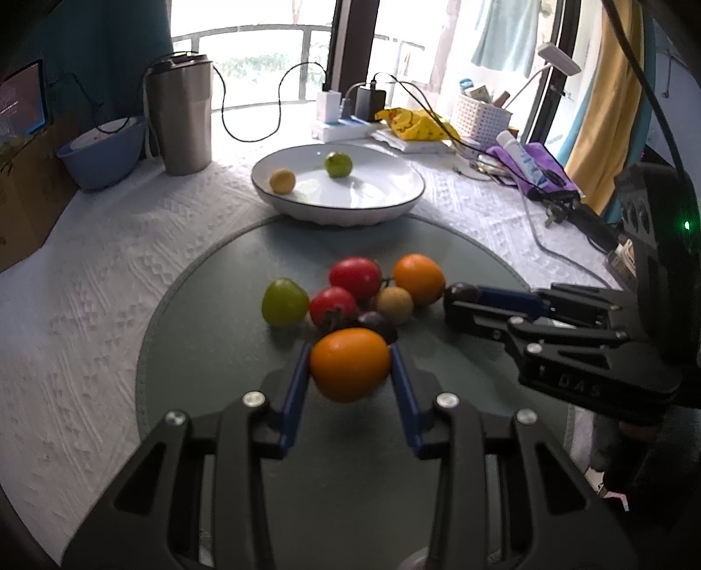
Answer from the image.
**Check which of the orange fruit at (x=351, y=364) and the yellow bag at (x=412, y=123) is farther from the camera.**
The yellow bag

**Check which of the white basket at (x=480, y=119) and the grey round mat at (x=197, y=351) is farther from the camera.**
The white basket

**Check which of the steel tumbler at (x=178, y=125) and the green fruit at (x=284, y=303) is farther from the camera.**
The steel tumbler

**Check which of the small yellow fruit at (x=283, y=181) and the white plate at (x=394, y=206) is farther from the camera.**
The small yellow fruit

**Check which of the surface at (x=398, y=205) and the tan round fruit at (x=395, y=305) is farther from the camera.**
The surface at (x=398, y=205)

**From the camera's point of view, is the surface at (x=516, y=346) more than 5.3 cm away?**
Yep

